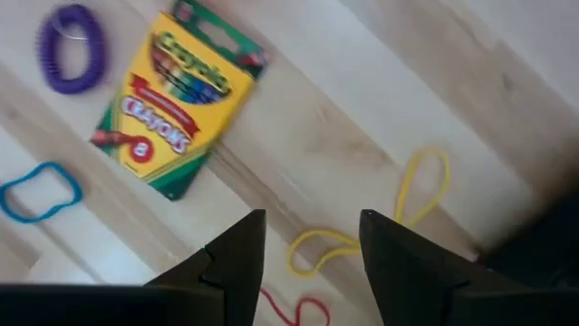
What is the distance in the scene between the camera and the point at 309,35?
0.624ft

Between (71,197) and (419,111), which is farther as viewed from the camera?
(71,197)

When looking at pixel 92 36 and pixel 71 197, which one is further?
pixel 71 197

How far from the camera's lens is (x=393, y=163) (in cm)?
19.6

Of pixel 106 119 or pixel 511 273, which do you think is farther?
pixel 106 119

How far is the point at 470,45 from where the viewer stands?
180 mm

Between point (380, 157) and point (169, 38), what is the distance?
147mm

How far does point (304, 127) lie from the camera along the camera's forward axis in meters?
0.199

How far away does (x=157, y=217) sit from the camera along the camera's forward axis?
22.3 cm

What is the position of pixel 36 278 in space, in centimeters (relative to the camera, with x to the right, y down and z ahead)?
(-20.3, 9.3, 24.6)

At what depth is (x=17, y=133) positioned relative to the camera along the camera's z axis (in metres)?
0.227

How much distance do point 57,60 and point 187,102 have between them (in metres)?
0.102

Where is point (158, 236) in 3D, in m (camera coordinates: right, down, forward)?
(-0.094, 0.053, 0.225)

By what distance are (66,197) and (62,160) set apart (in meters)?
0.028

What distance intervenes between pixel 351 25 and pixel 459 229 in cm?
13.9

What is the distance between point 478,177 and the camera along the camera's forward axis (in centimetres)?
19.0

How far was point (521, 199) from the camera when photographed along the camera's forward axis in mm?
189
